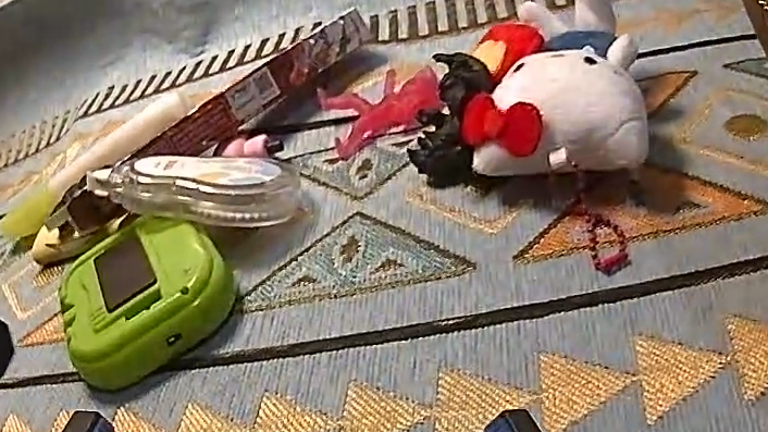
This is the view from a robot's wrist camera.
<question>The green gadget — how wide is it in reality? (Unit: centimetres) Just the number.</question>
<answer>6.2</answer>
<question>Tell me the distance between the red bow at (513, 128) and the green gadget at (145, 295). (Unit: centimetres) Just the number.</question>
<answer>13.1</answer>
